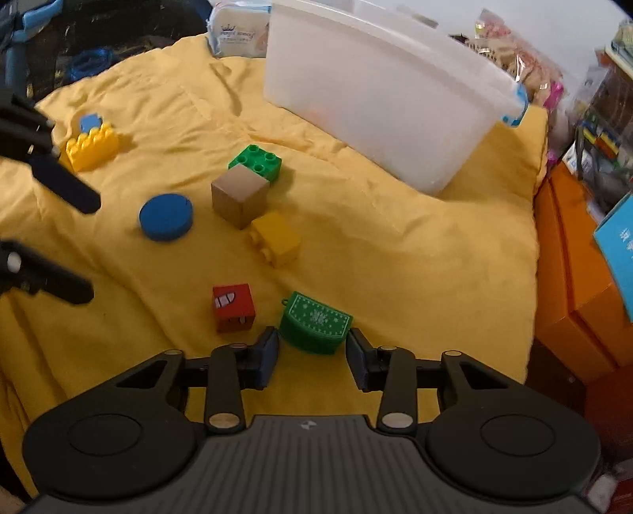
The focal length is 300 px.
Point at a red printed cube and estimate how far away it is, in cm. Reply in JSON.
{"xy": [234, 308], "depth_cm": 15.0}
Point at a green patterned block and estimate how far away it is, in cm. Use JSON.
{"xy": [315, 322], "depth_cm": 15.4}
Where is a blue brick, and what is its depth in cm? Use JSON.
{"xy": [90, 121], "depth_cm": 19.8}
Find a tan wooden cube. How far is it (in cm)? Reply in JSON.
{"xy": [239, 195], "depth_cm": 18.4}
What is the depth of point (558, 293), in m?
0.23
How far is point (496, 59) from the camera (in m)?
0.37
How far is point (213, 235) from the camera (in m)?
0.19
